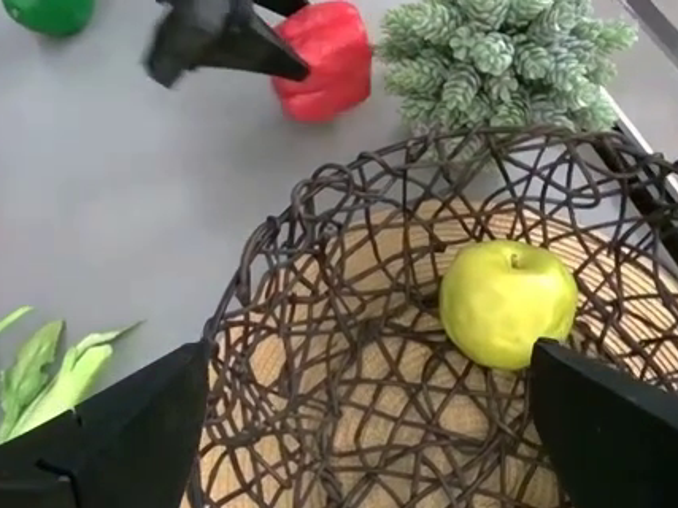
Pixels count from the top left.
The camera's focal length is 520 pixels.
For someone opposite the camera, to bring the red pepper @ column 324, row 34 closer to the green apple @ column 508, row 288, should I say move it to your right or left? Left.
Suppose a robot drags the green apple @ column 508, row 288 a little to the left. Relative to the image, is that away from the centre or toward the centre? Toward the centre.
